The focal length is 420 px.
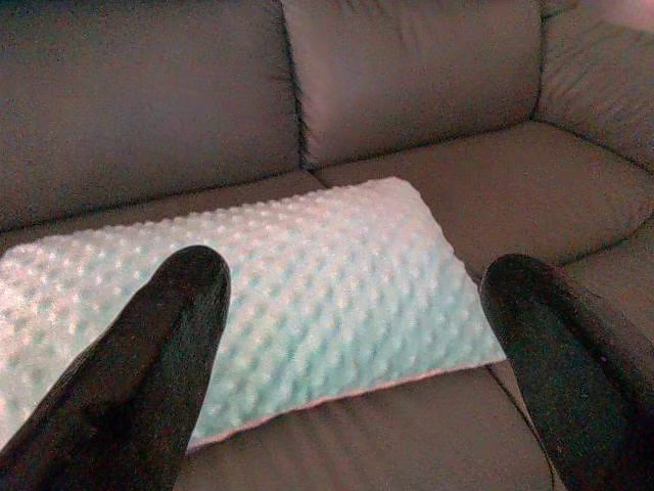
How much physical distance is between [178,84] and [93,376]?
55.8 centimetres

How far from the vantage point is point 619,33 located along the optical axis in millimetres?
820

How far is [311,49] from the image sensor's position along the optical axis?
620 mm

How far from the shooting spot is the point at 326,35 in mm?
619

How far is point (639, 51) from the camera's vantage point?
30.92 inches

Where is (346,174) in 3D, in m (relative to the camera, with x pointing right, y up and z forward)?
(0.027, 0.115, 0.668)

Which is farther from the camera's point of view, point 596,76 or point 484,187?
point 596,76

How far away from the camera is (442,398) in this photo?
1.210 feet

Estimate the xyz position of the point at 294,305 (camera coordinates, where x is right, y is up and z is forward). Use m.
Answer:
(-0.028, -0.047, 0.328)

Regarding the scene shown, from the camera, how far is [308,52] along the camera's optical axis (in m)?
0.620

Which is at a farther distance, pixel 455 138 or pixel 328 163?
pixel 455 138

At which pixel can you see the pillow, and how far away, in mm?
(328, 266), 355 mm

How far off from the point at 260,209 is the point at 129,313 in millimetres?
354

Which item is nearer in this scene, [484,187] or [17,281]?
[17,281]

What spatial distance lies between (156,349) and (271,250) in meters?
0.300

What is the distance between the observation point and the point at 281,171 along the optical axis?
2.151 ft

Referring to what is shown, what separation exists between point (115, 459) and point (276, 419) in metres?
0.299

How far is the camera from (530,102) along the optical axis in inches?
33.56
